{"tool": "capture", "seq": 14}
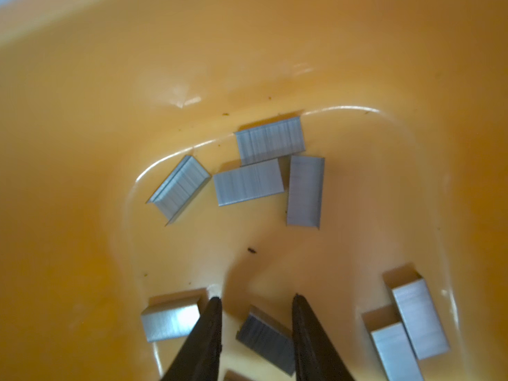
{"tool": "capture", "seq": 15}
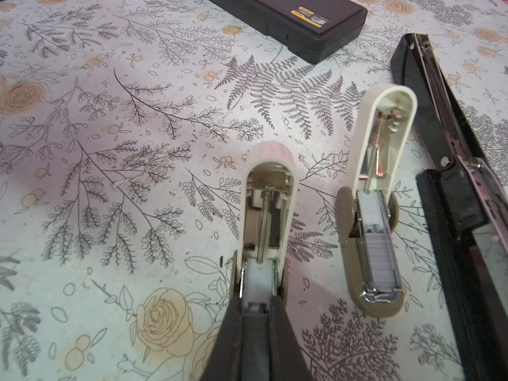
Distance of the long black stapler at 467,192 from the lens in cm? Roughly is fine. 13
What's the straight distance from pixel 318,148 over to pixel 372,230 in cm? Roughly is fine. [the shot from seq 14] 4
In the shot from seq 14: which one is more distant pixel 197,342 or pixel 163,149 pixel 163,149
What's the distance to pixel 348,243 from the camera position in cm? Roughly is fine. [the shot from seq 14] 9
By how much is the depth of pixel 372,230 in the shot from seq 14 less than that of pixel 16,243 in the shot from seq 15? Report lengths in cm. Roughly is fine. 5
